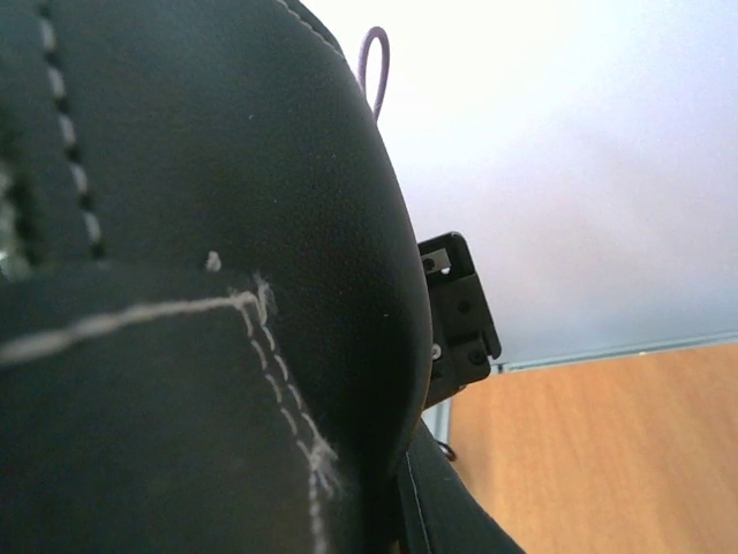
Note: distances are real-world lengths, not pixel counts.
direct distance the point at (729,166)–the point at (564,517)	479 mm
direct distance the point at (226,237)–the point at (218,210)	4 mm
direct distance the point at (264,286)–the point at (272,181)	15 mm
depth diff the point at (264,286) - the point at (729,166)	-508 mm
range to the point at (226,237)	61 mm
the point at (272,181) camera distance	66 mm
